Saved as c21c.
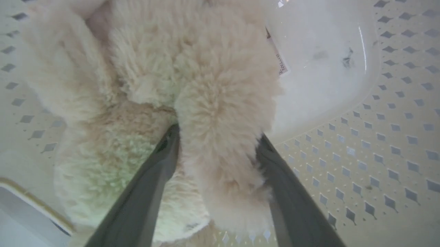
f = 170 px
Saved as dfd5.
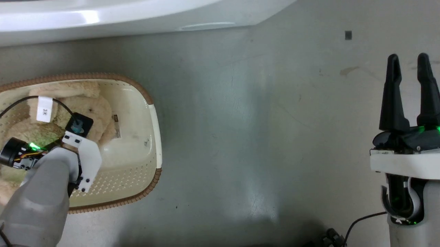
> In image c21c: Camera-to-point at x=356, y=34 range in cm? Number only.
14.6
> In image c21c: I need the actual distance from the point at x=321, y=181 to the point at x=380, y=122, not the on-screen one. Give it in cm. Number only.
7.3
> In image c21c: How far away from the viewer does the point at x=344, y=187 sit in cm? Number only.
13.3
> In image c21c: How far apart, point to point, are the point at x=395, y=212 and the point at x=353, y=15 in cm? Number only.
15.7
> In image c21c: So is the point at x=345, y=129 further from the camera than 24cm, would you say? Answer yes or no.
No
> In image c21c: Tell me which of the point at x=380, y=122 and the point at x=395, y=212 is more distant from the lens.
point at x=380, y=122
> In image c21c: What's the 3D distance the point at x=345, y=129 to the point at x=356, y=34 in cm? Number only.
8.8
